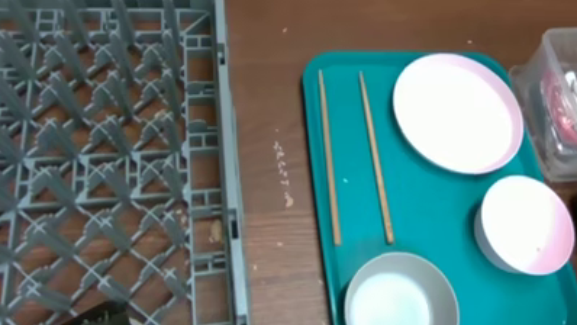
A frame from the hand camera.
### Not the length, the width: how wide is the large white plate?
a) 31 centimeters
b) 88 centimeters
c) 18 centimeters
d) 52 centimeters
c

